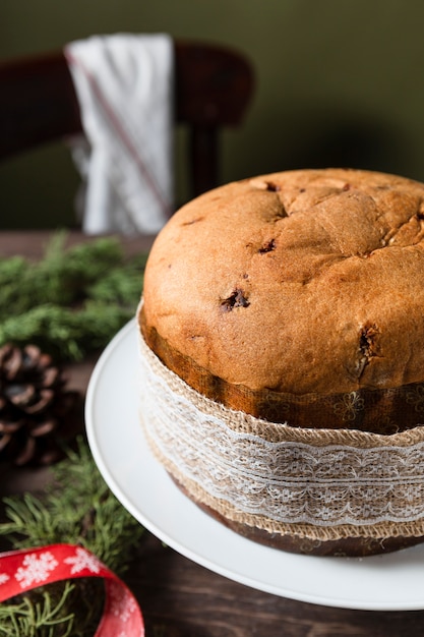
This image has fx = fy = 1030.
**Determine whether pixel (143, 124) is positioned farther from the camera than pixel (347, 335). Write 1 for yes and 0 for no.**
1

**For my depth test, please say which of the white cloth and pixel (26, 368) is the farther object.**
The white cloth is farther.

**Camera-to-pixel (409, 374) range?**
Pixel (409, 374) sits about 0.870 meters away.

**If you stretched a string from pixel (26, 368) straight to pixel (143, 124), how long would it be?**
About 0.579 meters apart.

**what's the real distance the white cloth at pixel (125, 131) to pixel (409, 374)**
The distance is about 0.824 meters.

